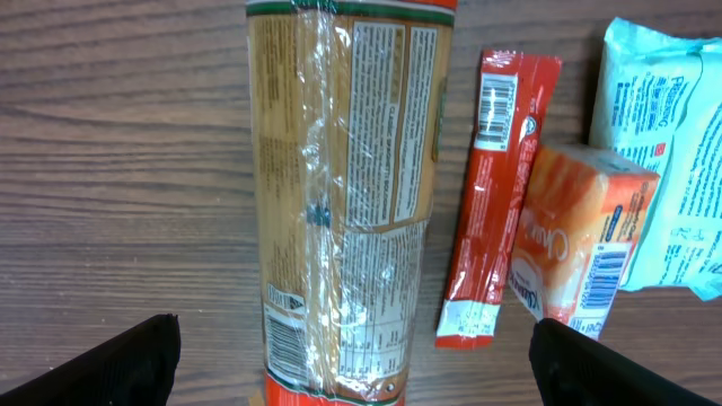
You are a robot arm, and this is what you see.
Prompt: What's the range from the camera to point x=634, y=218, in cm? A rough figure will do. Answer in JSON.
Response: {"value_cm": 13}

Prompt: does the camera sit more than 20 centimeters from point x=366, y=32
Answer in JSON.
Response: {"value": false}

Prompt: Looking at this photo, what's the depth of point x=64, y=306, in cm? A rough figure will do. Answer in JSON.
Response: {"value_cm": 21}

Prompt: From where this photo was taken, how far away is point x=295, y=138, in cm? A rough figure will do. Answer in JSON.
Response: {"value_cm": 14}

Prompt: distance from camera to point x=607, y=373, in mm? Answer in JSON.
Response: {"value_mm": 67}

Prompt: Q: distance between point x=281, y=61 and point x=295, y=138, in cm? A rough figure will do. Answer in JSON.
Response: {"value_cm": 3}

